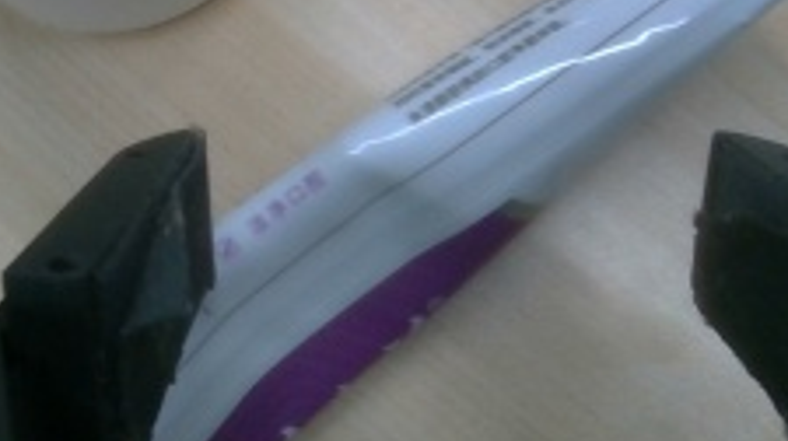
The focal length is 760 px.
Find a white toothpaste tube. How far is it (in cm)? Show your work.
Location: (344, 250)
Opposite edges: (362, 121), (485, 259)
Size in pixels = sqrt((485 - 362)^2 + (259 - 121)^2) = 185 px
Physical size ≈ 3.3 cm
Distance from the camera = focal length * physical size / size in pixels = 760 * 3.3 / 185 = 13.6 cm
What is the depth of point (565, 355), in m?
0.14
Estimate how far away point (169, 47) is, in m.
0.16
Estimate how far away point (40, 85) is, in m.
0.16
